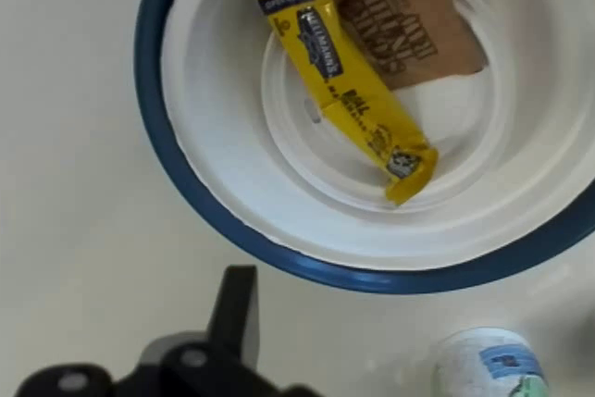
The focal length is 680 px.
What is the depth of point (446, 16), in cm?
22.6
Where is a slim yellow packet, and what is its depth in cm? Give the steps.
Location: (352, 89)
Edge pixels: (316, 104), (372, 66)
Apparent size = √((372 − 316)² + (104 − 66)²) = 68 px
Real size ≈ 2.4 cm
Depth = focal length × real size ÷ apparent size = 680 × 2.4 ÷ 68 = 24.0 cm
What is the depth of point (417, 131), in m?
0.260
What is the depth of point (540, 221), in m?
0.246
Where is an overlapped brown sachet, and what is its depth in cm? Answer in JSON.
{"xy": [416, 13], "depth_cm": 22.8}
